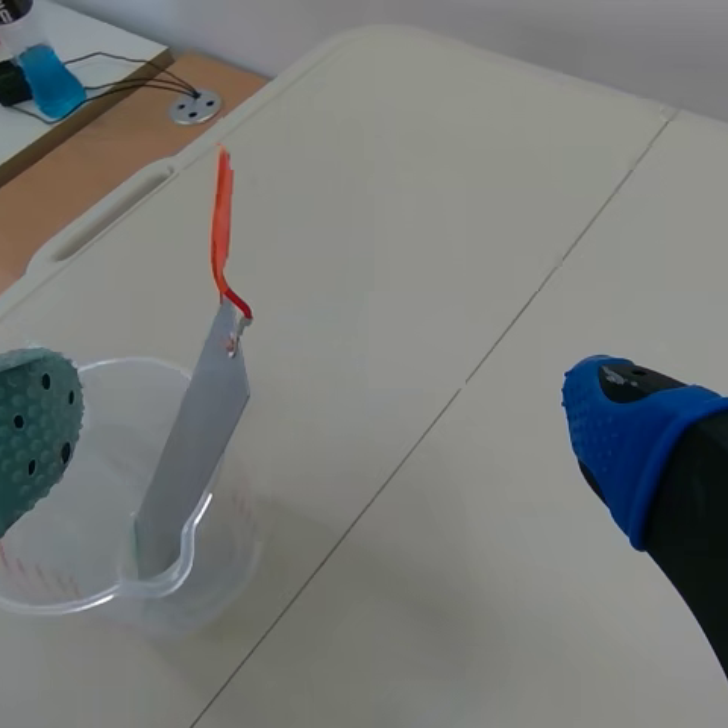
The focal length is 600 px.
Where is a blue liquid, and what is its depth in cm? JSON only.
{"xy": [56, 90], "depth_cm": 83.5}
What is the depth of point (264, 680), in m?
0.237
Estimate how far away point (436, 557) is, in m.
0.255
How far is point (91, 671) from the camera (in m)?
0.246
